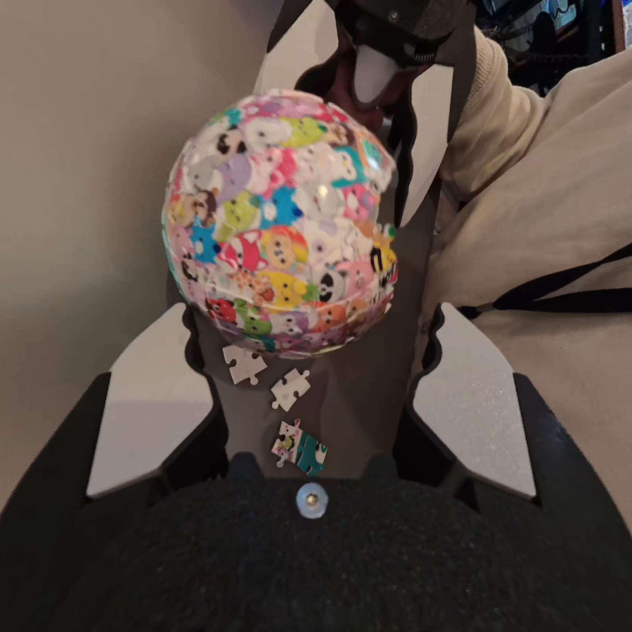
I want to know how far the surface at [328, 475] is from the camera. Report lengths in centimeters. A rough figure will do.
24 cm.
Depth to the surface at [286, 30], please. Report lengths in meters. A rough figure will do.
0.15 m.
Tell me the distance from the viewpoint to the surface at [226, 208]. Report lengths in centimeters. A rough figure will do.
9 cm.
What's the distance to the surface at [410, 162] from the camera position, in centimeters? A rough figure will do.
16 cm.
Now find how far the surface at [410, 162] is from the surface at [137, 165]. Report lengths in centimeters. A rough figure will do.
17 cm.
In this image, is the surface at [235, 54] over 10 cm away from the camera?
Yes.
